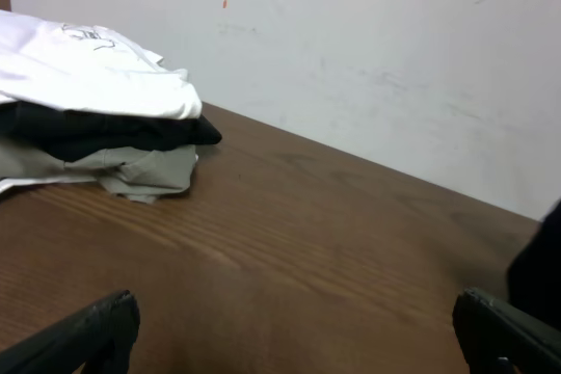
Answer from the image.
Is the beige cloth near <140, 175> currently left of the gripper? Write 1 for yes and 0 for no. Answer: 1
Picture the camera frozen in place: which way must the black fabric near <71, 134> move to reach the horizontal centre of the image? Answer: right
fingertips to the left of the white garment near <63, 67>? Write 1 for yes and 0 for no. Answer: 0
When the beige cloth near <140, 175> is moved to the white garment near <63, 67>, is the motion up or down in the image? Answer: up
